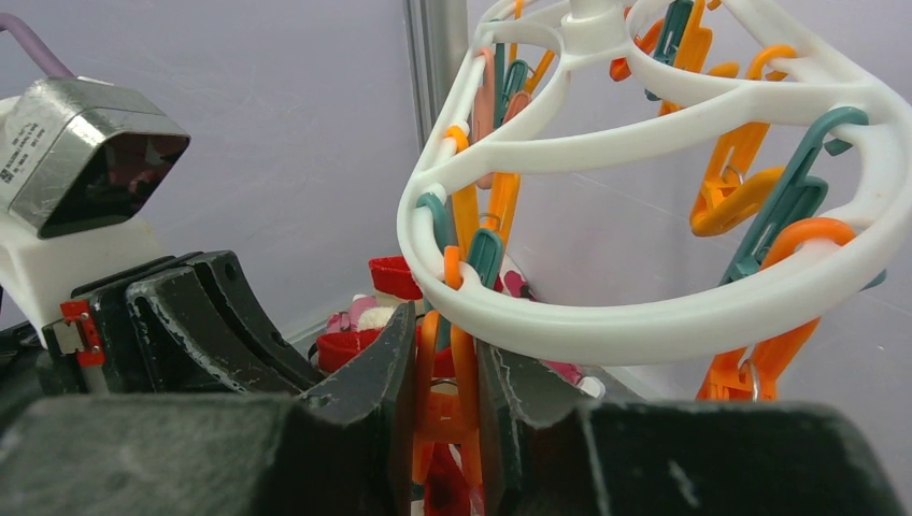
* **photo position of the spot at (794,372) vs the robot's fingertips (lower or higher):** lower
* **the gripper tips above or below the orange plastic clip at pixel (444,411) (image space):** above
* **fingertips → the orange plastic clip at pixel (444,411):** 0.035 m
